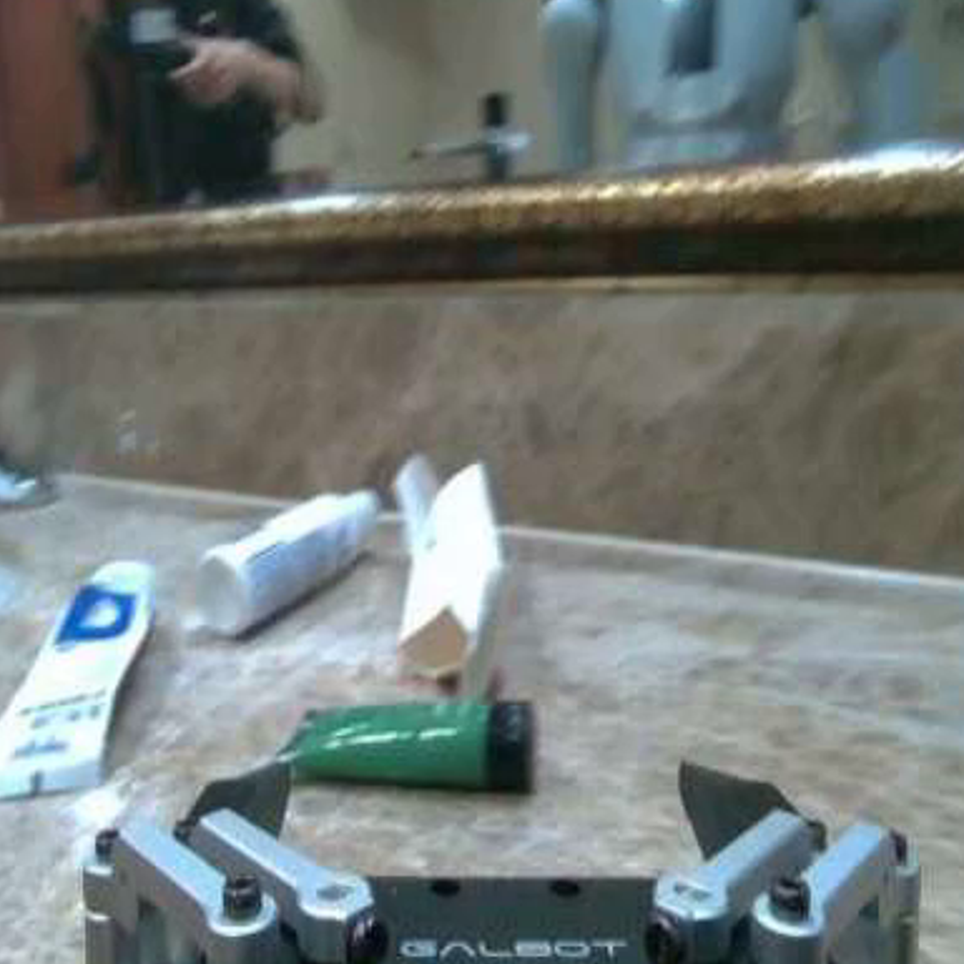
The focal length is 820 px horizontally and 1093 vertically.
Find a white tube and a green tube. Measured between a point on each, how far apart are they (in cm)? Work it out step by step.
White tube: at (249, 578), depth ≈ 43.6 cm
Green tube: at (445, 744), depth ≈ 31.2 cm
Gap in the image plane ≈ 11.2 cm
Depth gap = 43.6 - 31.2 = 12.4 cm
Distance = sqrt(gap in the image plane^2 + depth gap^2) = sqrt(11.2^2 + 12.4^2) = 16.7 cm
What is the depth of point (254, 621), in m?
0.445
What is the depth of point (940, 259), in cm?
44.1
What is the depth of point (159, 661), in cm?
42.4
